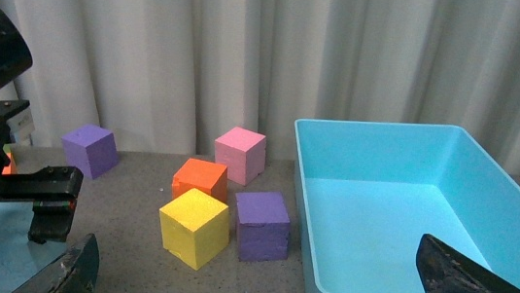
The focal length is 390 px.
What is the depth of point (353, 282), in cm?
43.5
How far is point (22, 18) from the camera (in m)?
0.571
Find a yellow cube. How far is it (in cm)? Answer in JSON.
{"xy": [194, 220], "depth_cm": 43.9}
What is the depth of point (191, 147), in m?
0.697
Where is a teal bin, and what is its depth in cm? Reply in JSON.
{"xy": [378, 186], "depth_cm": 60.2}
